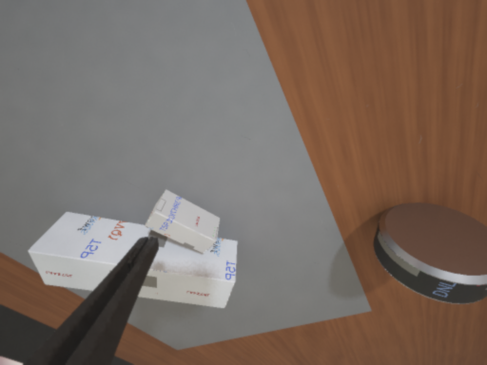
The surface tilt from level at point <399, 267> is 63 deg.
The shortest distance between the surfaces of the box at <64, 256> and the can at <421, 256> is 13.5 centimeters.
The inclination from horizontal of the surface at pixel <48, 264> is 0 deg.
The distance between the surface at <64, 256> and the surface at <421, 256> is 29.6 centimeters.
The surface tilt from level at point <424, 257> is 90 deg.
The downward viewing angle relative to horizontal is 55 deg.
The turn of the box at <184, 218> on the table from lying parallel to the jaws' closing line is 36 deg.
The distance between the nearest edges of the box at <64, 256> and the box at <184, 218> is 1.0 centimeters.
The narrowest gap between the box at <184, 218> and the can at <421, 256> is 14.7 centimeters.
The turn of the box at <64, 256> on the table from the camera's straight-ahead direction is 78 deg.
